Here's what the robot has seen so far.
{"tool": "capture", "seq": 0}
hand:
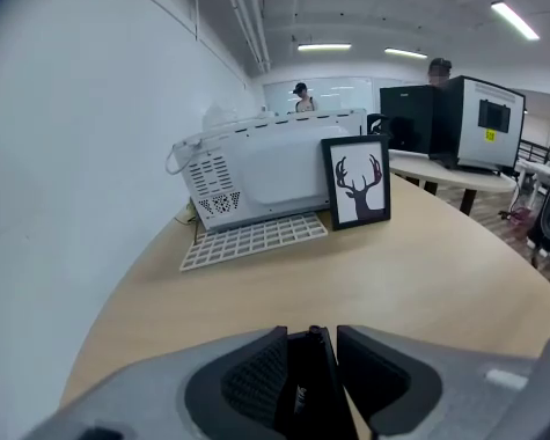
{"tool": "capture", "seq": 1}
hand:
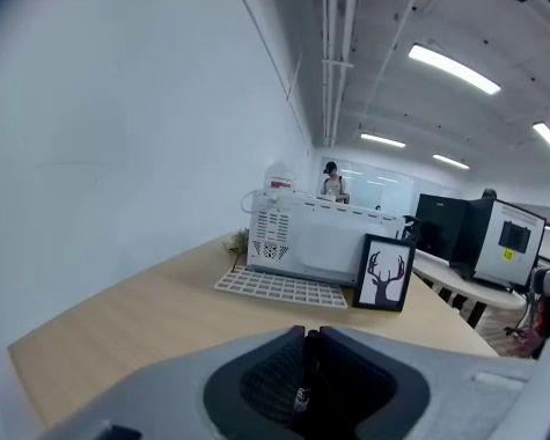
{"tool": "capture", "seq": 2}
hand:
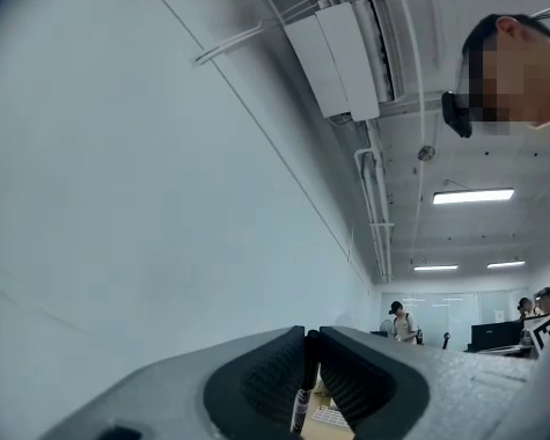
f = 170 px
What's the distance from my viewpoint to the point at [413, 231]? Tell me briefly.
Approximately 376.4cm.
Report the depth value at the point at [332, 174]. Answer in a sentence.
Its depth is about 214.0cm.
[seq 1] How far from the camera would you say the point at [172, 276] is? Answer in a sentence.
The depth is 47.2cm.
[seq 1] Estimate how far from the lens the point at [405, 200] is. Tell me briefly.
Looks like 463.4cm.
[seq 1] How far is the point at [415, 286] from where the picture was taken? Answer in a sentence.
I'd estimate 51.5cm.
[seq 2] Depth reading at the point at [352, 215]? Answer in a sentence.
The depth is 287.8cm.
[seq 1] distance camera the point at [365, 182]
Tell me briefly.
About 499.5cm from the camera.
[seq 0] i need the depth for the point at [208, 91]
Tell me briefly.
163.9cm, roughly.
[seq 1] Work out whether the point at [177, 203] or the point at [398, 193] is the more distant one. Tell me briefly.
Farther: the point at [398, 193]
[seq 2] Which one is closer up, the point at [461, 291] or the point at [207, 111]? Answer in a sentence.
The point at [207, 111] is closer.
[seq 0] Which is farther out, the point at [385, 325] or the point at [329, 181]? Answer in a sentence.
The point at [329, 181] is the more distant one.
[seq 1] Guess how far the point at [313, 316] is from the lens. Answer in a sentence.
It's about 36.1cm away.
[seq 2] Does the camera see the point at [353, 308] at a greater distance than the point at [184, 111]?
yes
